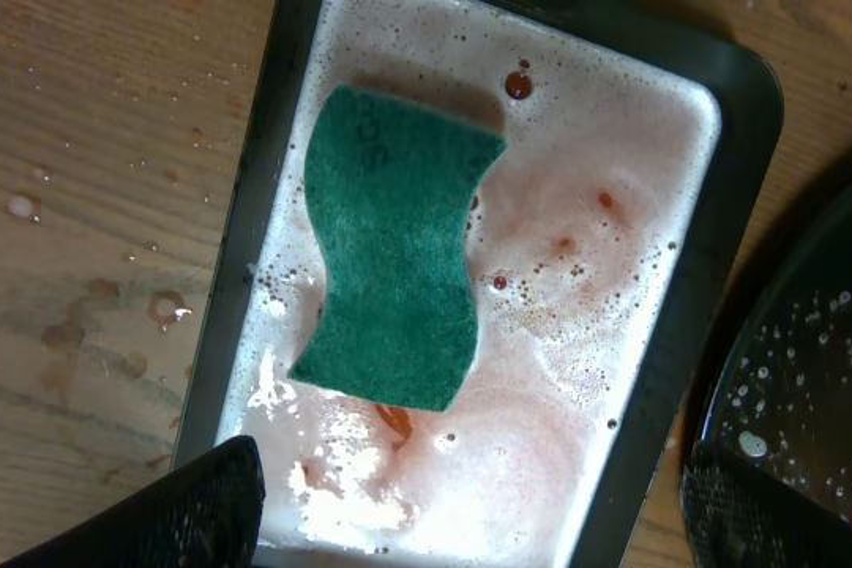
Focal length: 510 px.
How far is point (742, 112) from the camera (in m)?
0.226
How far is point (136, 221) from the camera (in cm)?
20.5
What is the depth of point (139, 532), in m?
0.062
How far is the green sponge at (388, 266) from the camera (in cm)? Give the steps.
True size ≈ 12.4 cm
Edge pixels: (369, 400), (412, 105)
Size in the image = √((412 - 369)² + (400 - 105)²) = 298 px
Distance from the camera = focal length · true size / size in the image = 510 · 12.4 / 298 = 21.2 cm
